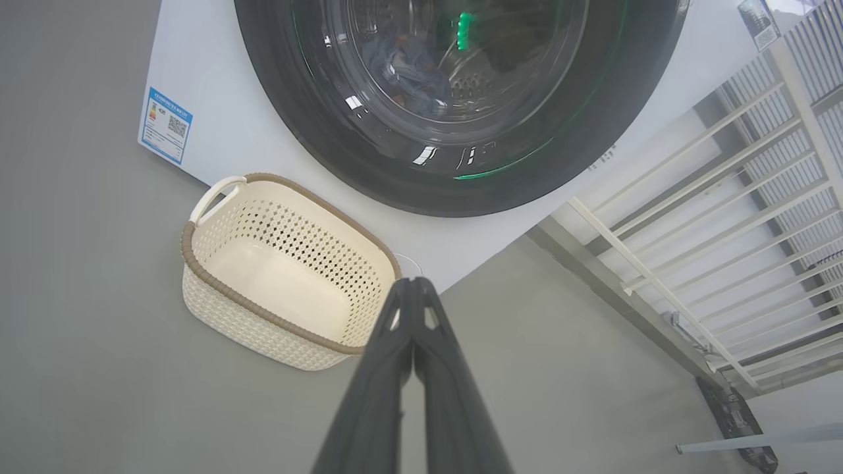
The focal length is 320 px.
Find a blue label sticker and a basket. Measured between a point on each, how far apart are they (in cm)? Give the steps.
Blue label sticker: at (168, 119), depth ~ 45.4 cm
Basket: at (291, 272), depth ~ 56.2 cm
Offset across the image ~ 27.7 cm
Depth offset = 56.2 - 45.4 = 10.8 cm
Straight-line distance = sqrt(offset across the image**2 + depth offset**2) = sqrt(27.7**2 + 10.8**2) = 29.7 cm
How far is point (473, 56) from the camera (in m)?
0.397
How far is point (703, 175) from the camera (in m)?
1.311
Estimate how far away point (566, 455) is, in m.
0.727
